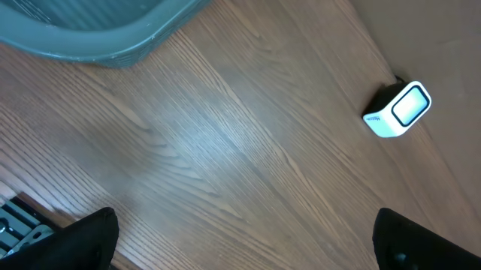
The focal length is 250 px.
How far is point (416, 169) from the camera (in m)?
0.688
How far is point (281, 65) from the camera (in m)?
0.514
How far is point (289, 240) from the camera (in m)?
0.537
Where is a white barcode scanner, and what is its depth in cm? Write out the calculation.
Location: (400, 104)
Edges: (380, 90), (413, 124)
Span in the image = √((413 − 380)² + (124 − 90)²) = 47 px
Real span ≈ 10.9 cm
Depth = focal length × real span ÷ span in the image = 250 × 10.9 ÷ 47 = 58.0 cm
